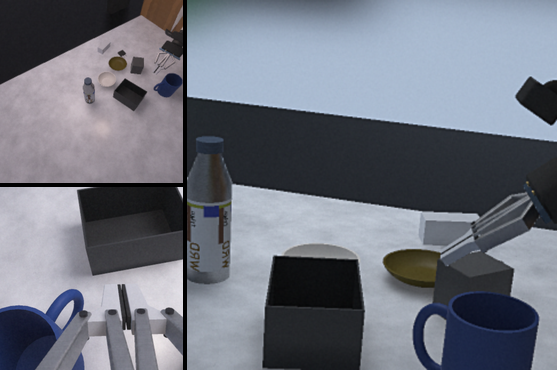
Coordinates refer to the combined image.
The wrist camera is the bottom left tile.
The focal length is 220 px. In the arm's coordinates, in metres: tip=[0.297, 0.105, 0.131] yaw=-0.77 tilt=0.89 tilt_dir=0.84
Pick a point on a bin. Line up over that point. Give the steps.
Bin: pixel (133, 221)
Where the gripper would land if lowered vertically: (121, 327)
Gap right in the picture ≈ 0.027 m
Gap up in the picture ≈ 0.150 m
Picture right, in the arm's axes = (cos(yaw), sin(yaw)) = (cos(-0.77), sin(-0.77)) = (0.718, -0.696)
Picture up, in the arm's axes = (-sin(yaw), cos(yaw)) = (0.696, 0.718)
Move = gap right × picture right + gap up × picture up = 0.027 × (0.718, -0.696) + 0.150 × (0.696, 0.718) = (0.124, 0.089) m
New position = tip + move = (0.297, 0.105) + (0.124, 0.089) = (0.421, 0.194) m
Distance to move = √(0.124² + 0.089²) = 0.153 m
Lined up already (within 0.02 m)? 0.153 ≥ 0.02, so no
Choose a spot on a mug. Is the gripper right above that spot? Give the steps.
Mug: pixel (14, 342)
Where the gripper would land if lowered vertically: (121, 327)
Gap right in the picture ≈ -0.104 m
Gap up in the picture ≈ -0.018 m
Picture right, in the arm's axes = (cos(yaw), sin(yaw)) = (cos(-0.77), sin(-0.77)) = (0.718, -0.696)
Picture up, in the arm's axes = (-sin(yaw), cos(yaw)) = (0.696, 0.718)
Move = gap right × picture right + gap up × picture up = -0.104 × (0.718, -0.696) + (-0.018) × (0.696, 0.718) = (-0.087, 0.059) m
New position = tip + move = (0.297, 0.105) + (-0.087, 0.059) = (0.210, 0.164) m
Distance to move = √((-0.087)² + 0.059²) = 0.105 m
Lined up (within 0.02 m)? 0.105 ≥ 0.02, so no
